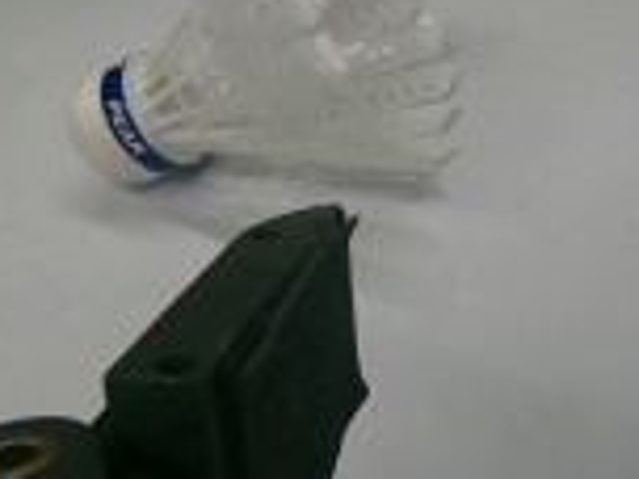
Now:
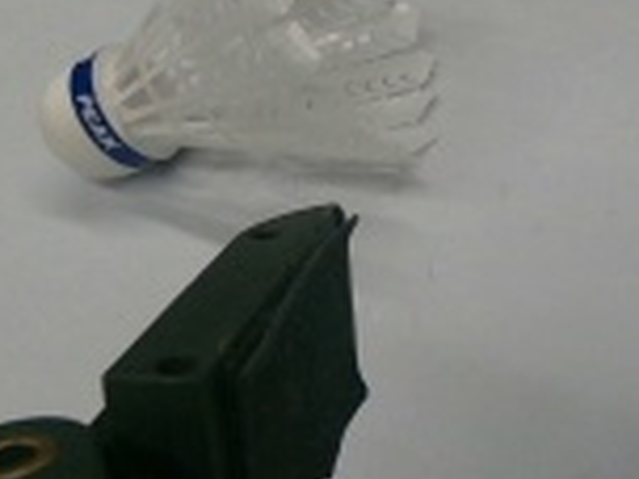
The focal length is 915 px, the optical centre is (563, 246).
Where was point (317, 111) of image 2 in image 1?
[341, 120]
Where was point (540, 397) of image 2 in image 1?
[555, 405]
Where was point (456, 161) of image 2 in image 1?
[475, 172]
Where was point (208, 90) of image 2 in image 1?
[235, 98]
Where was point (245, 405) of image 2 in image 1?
on the gripper
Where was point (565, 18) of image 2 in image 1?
[585, 32]
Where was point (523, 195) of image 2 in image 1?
[541, 206]
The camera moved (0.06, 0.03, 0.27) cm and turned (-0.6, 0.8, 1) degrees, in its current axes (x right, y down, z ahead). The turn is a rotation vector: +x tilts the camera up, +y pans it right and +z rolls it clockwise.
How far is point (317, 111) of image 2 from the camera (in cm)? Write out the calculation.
Same point in image 1: (341, 120)
Lens distortion: small
Without the rotation = (341, 120) rotated by (0.6, -0.8, -1) degrees = (325, 114)
Shift in x = 325 - 317 = 8 px, too small to triangulate
Depth by eye ~ 16.8 cm
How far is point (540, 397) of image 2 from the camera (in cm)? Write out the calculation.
Same point in image 1: (555, 405)
Lens distortion: small
Without the rotation = (555, 405) rotated by (0.6, -0.8, -1) degrees = (545, 395)
Shift in x = 545 - 540 = 5 px, too small to triangulate
Depth by eye ~ 14.7 cm
